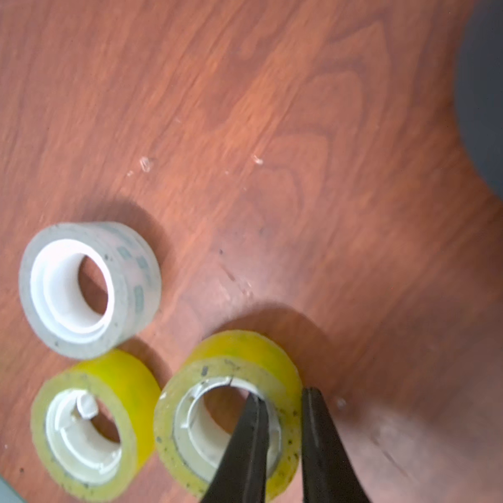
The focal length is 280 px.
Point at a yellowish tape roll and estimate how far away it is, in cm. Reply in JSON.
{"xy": [94, 465], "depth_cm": 11.0}
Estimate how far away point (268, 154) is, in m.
0.10
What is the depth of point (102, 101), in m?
0.11
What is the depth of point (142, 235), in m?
0.11
